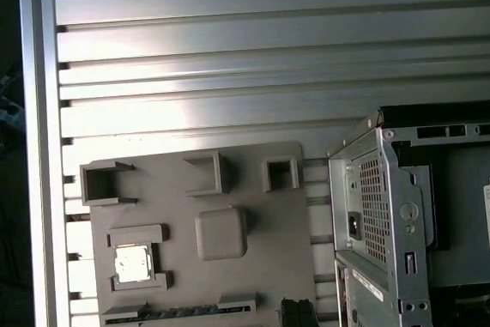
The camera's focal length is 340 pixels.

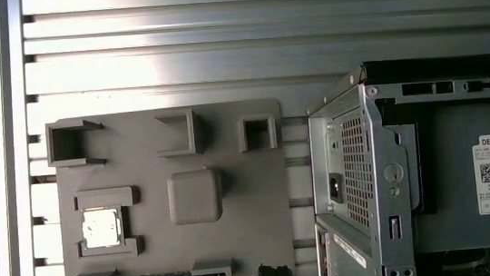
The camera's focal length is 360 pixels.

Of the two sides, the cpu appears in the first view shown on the left.
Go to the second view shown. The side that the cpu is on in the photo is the left.
